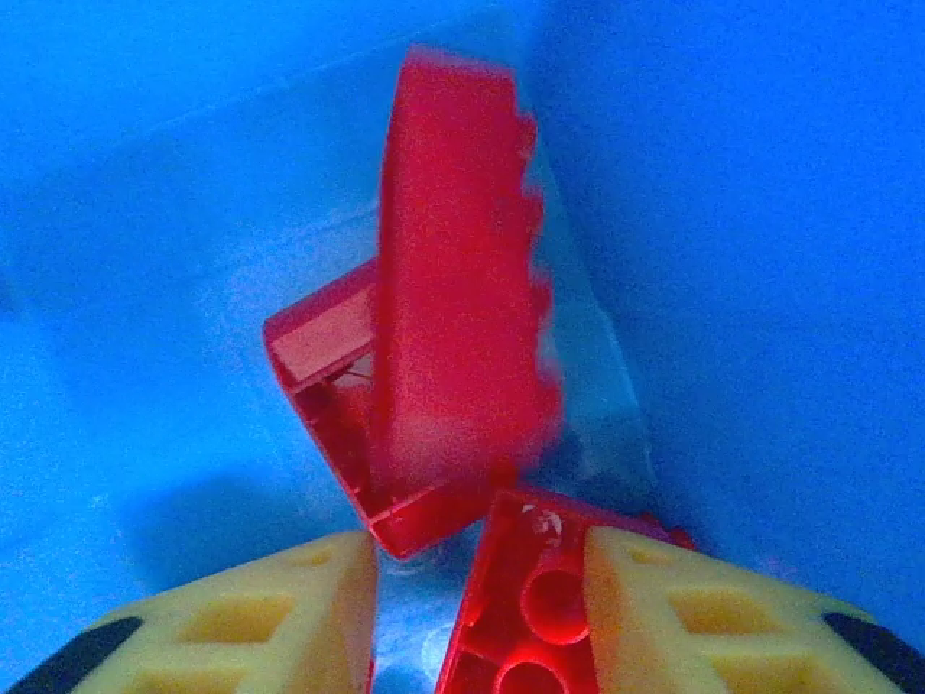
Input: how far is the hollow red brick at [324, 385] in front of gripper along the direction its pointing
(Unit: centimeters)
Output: 3.2 cm
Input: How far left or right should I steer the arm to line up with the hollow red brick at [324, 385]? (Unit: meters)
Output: 0.031 m left
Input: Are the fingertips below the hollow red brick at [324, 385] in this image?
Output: yes
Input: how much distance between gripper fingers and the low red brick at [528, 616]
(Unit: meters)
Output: 0.012 m
